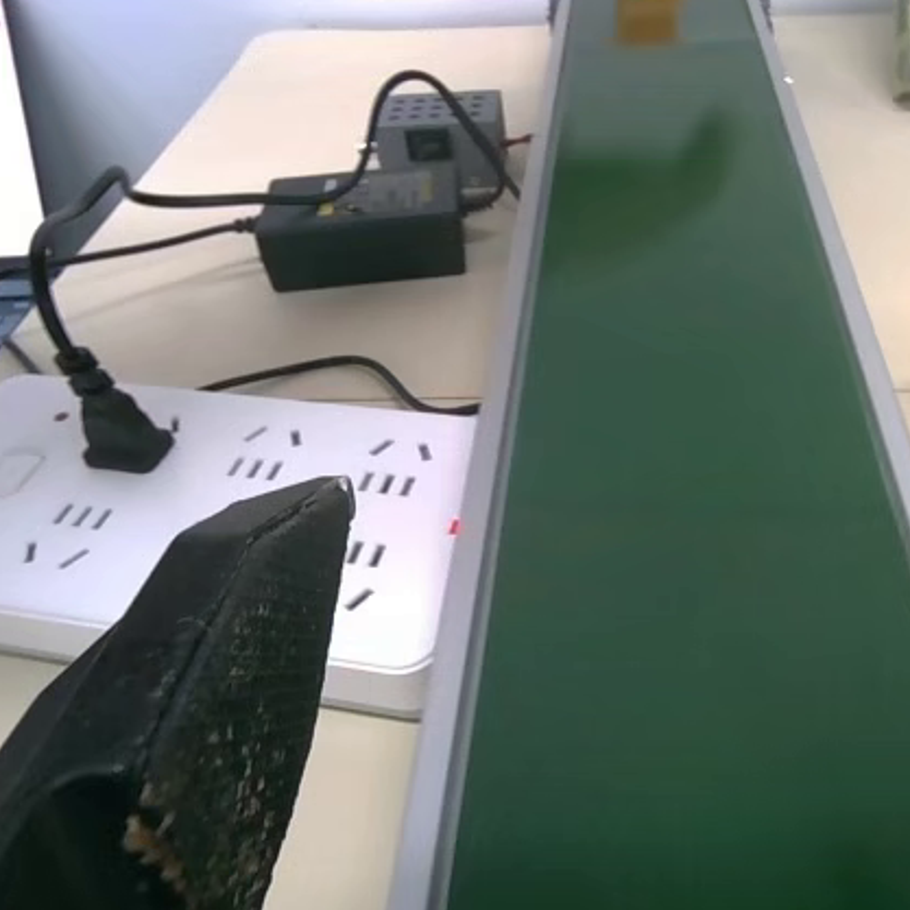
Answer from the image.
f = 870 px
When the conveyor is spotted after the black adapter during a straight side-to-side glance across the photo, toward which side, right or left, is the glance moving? Right
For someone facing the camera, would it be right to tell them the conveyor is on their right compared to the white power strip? No
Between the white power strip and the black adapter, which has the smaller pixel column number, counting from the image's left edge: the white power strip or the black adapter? The white power strip
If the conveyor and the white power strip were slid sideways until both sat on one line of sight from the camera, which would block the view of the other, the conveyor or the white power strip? The conveyor
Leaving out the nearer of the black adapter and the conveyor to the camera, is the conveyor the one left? No
